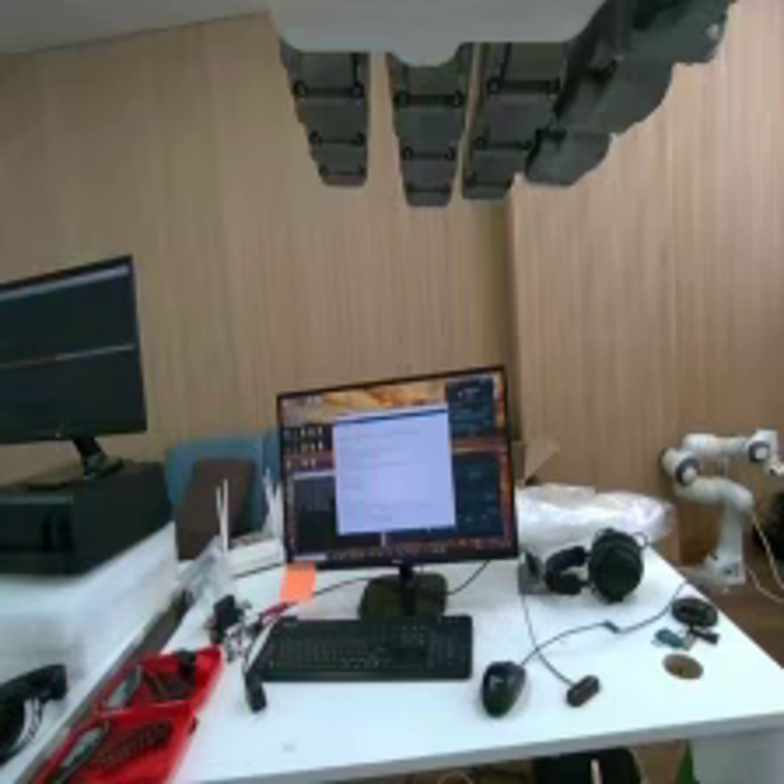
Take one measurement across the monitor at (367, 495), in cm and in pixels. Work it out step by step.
Real size ~ 52.0 cm
Edges: (285, 502), (512, 485)
Apparent size = sqrt((512 - 285)**2 + (502 - 485)**2) = 228 px
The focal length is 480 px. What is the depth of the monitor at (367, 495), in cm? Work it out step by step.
Depth = focal length * real size / apparent size = 480 * 52.0 / 228 = 109.5 cm
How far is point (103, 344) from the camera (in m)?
1.15
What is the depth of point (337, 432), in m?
1.11
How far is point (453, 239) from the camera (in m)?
2.68
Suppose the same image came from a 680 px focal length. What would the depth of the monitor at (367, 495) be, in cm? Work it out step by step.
Depth = focal length * real size / apparent size = 680 * 52.0 / 228 = 155.1 cm
